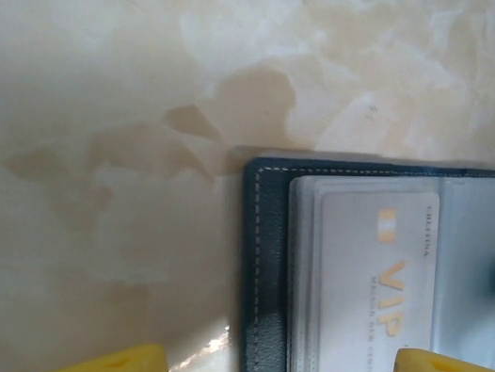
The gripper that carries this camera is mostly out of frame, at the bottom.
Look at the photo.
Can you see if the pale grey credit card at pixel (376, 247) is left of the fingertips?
no
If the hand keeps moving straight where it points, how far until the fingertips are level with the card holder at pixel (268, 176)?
3.2 cm
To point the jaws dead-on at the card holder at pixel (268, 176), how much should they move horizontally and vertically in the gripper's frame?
0.4 cm to the left / 3.9 cm up
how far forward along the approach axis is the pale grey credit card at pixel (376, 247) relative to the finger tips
3.7 cm
